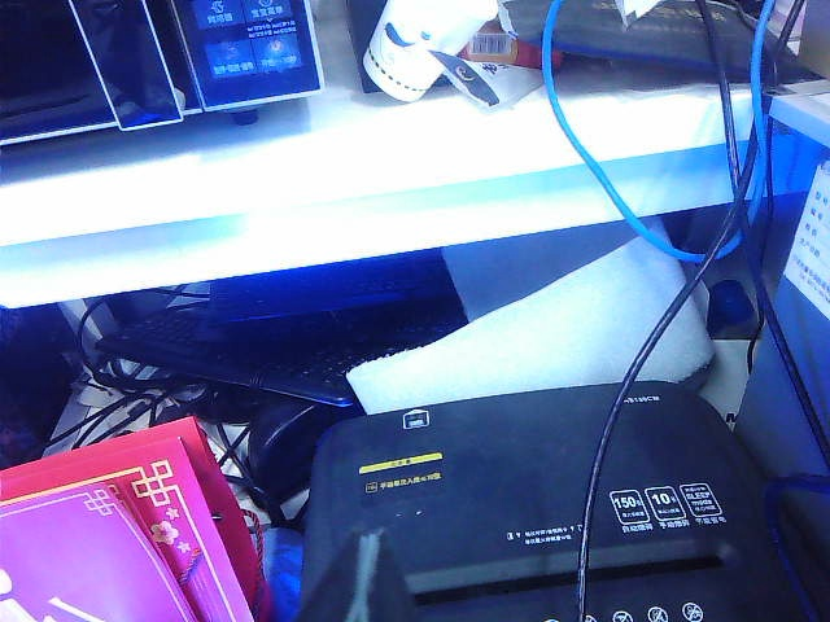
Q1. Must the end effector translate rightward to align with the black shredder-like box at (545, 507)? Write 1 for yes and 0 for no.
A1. 1

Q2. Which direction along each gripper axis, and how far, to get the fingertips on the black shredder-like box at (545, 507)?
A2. right by 9.3 cm, then down by 26.3 cm, then forward by 22.8 cm

